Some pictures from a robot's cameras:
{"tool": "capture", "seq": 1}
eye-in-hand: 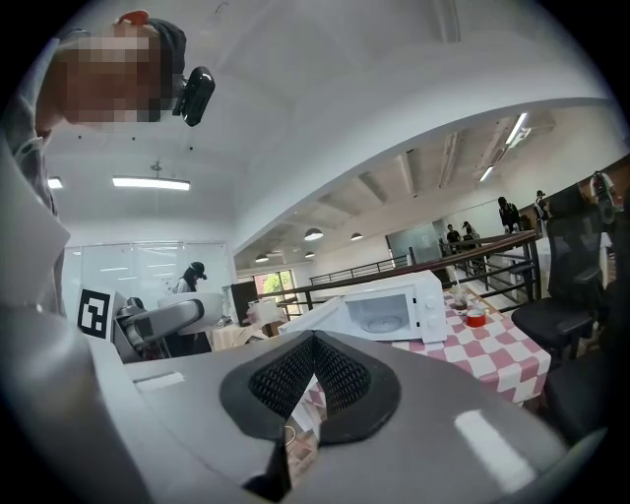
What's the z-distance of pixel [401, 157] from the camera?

around 3.28 meters

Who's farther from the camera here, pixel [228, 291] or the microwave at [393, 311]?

pixel [228, 291]

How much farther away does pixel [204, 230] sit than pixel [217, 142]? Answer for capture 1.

around 1.01 meters

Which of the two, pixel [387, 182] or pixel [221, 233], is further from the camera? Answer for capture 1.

pixel [387, 182]

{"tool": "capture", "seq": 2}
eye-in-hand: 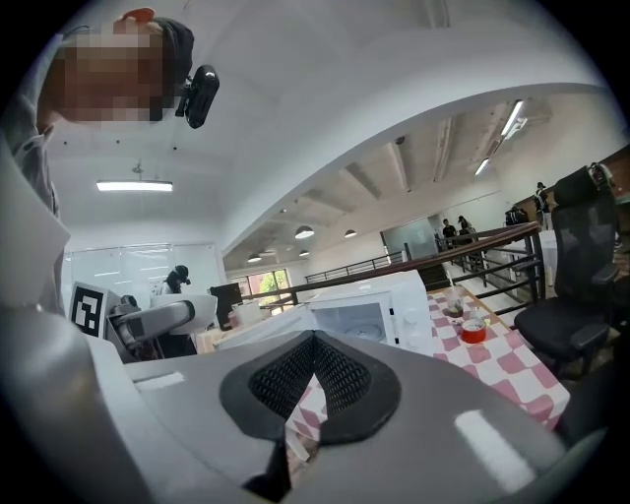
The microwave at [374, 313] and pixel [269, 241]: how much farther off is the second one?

around 5.59 meters

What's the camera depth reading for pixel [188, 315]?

around 0.14 meters

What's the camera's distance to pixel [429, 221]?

around 5.22 meters

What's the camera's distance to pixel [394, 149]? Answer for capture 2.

around 3.03 meters

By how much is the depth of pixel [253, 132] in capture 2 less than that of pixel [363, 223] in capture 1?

4.67 meters

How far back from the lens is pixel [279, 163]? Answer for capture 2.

around 1.88 meters

